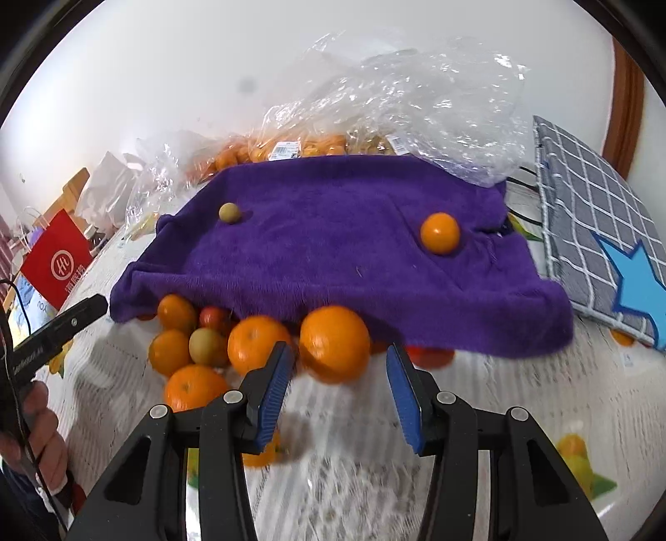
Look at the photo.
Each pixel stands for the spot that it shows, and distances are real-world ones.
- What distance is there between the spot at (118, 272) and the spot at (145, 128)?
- approx. 46.8 centimeters
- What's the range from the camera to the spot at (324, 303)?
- approx. 14.2 centimeters
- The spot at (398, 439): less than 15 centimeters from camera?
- yes
